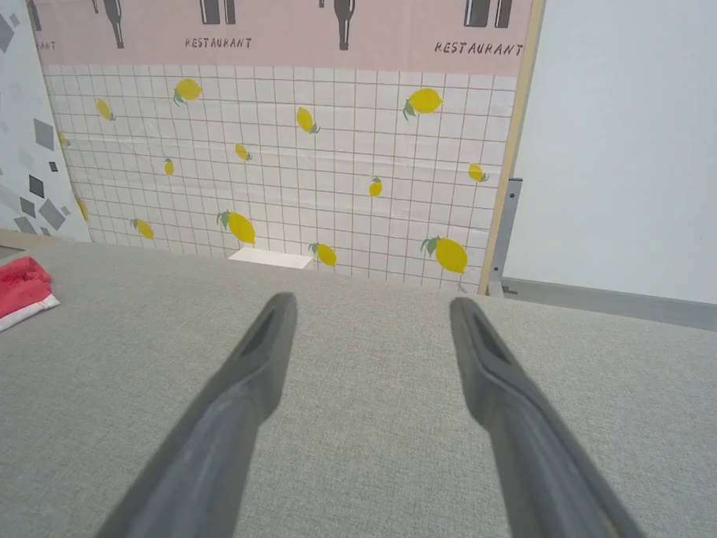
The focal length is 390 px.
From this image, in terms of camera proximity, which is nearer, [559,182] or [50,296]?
[50,296]

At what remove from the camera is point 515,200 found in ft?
3.194

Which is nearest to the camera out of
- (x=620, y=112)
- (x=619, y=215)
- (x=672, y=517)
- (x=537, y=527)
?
(x=537, y=527)

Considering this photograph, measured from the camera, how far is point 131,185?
1.140 meters

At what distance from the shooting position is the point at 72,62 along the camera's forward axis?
1.012 metres

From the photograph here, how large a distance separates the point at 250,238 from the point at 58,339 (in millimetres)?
756

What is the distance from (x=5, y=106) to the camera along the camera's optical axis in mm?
1128

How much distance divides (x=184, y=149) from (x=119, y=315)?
761mm

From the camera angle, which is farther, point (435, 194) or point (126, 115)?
point (126, 115)

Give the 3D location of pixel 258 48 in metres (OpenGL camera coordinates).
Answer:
(-0.226, 0.500, -0.884)

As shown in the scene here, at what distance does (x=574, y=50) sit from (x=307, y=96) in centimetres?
59.8

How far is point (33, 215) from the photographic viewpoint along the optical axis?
4.293 feet

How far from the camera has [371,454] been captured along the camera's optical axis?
27.1cm

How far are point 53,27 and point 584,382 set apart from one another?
1.377m

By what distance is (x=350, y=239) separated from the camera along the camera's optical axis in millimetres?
1029

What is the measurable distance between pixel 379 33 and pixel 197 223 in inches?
27.73

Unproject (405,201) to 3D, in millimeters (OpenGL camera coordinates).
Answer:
(115, 163, -946)

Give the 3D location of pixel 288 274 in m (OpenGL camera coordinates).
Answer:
(-0.092, -0.008, -0.519)

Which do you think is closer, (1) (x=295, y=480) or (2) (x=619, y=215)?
(1) (x=295, y=480)

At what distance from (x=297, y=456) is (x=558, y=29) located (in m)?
0.988

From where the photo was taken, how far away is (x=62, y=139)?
113.0 centimetres

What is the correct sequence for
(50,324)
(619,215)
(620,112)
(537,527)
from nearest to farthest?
(537,527) < (50,324) < (620,112) < (619,215)

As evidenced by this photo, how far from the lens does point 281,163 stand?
3.246 feet
